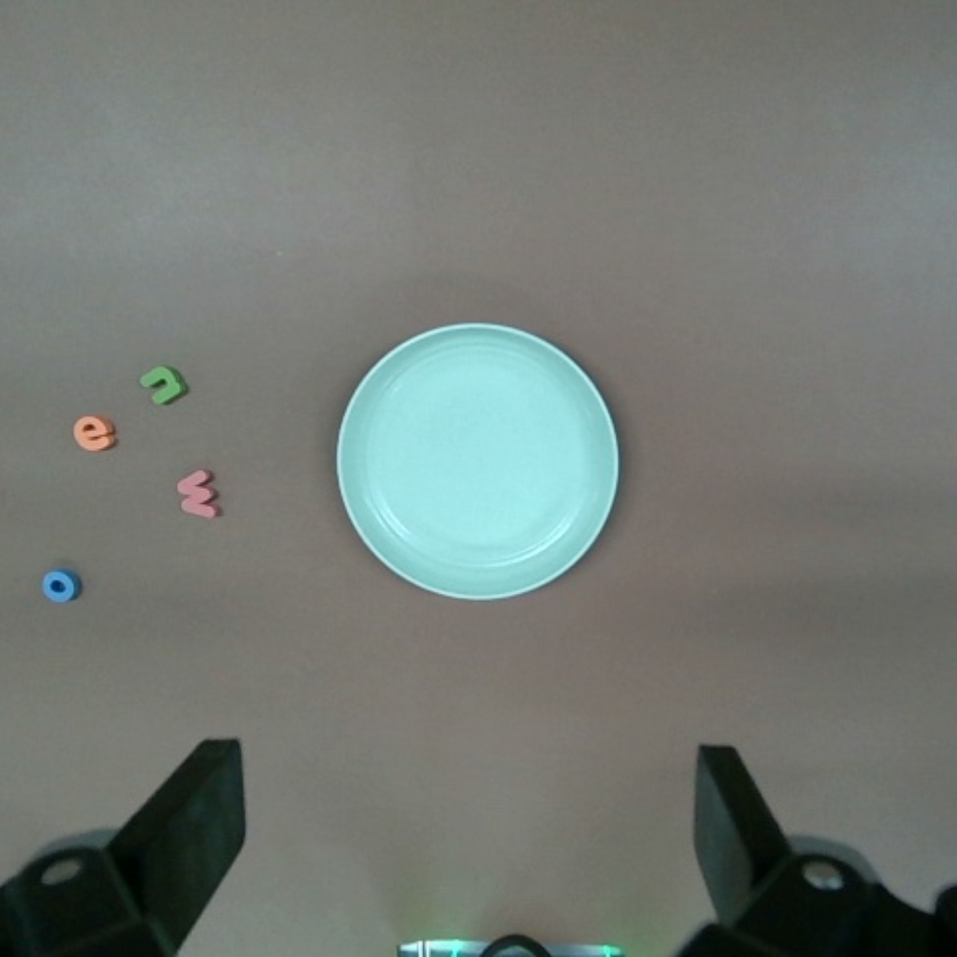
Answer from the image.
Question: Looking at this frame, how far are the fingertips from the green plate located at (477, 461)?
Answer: 41cm

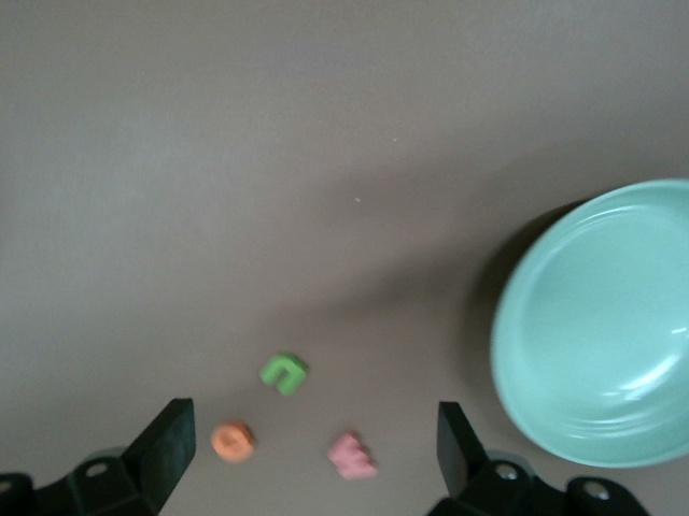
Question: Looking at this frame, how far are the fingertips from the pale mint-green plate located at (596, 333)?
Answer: 22cm

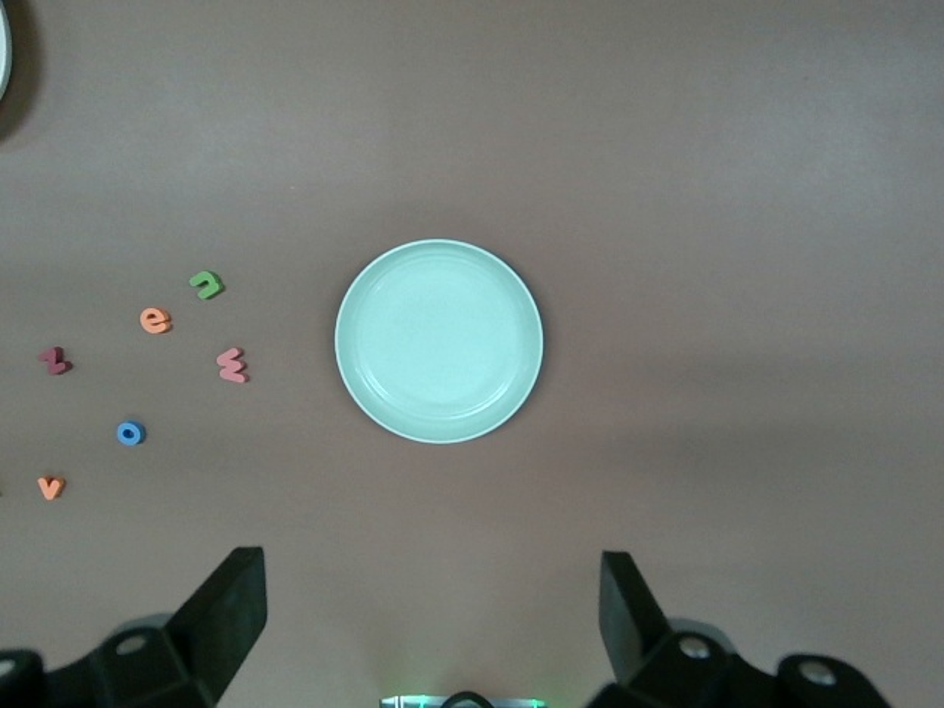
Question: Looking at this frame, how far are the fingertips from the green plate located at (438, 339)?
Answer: 41cm

